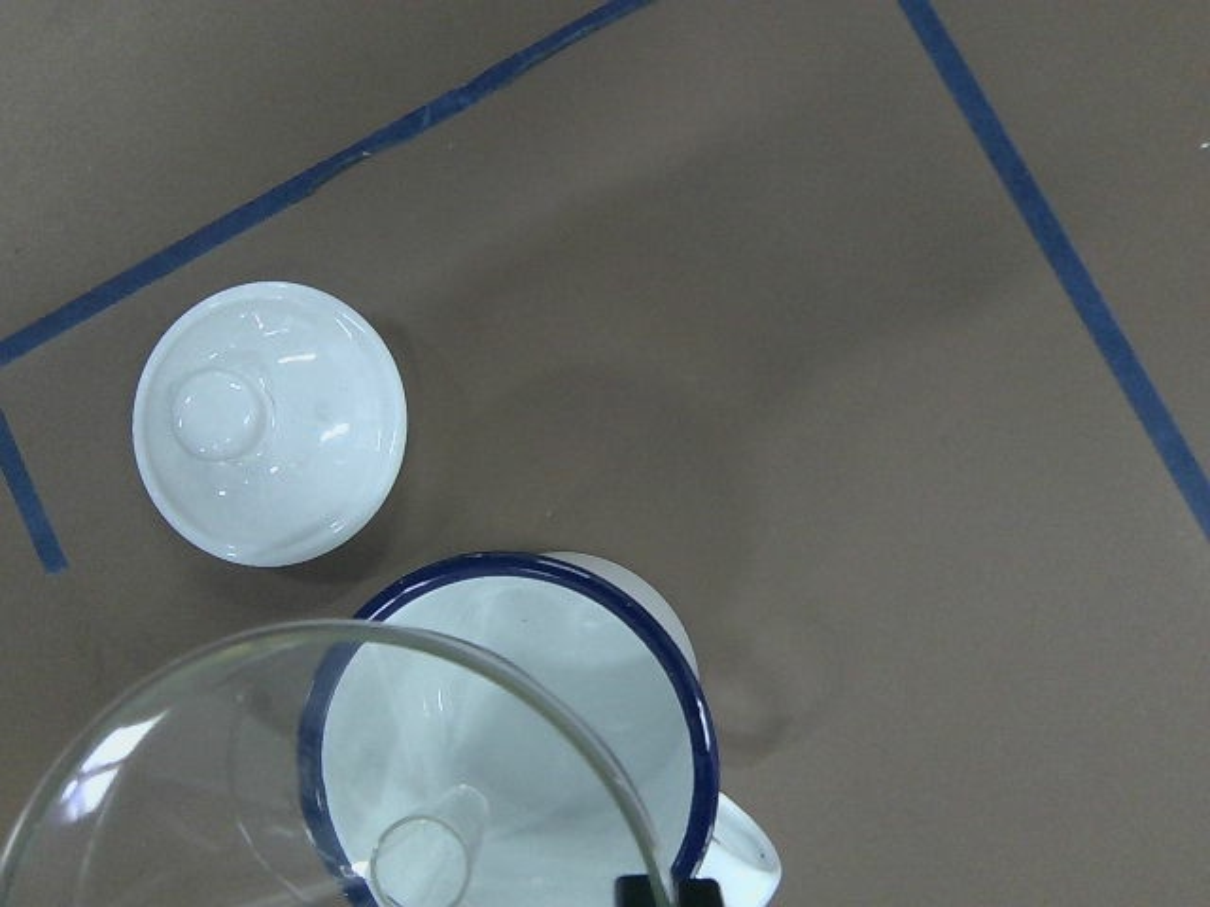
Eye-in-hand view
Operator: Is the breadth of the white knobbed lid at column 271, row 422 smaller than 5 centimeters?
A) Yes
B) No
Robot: B
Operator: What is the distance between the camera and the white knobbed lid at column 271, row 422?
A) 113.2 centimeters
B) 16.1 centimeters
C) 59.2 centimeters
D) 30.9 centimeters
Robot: D
